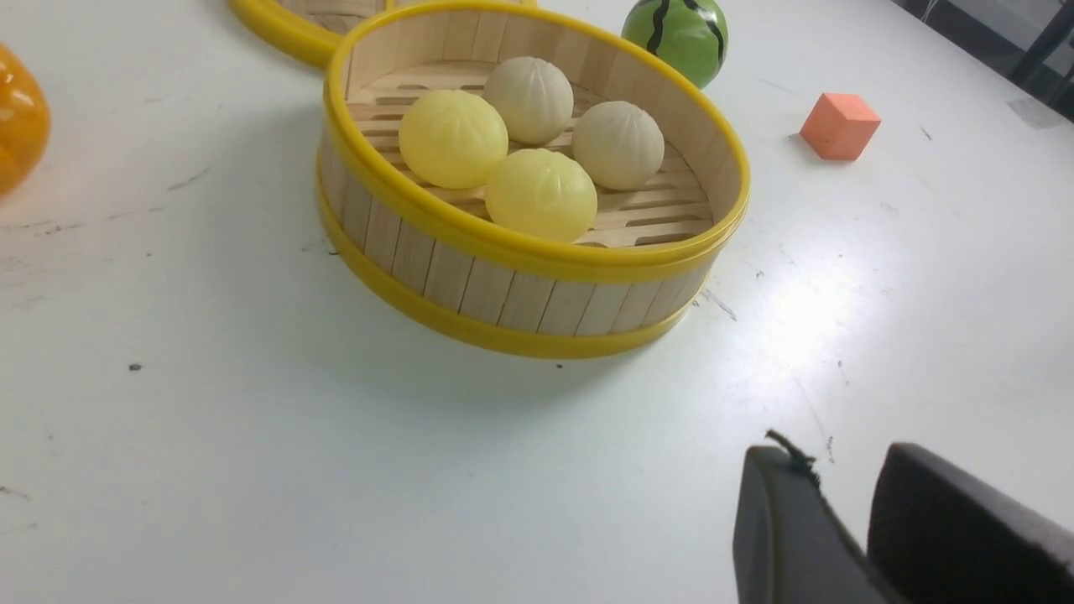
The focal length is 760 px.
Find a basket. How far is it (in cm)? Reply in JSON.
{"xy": [531, 296], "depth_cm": 33.2}
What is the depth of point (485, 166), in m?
0.368
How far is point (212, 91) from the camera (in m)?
0.428
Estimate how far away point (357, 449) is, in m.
0.300
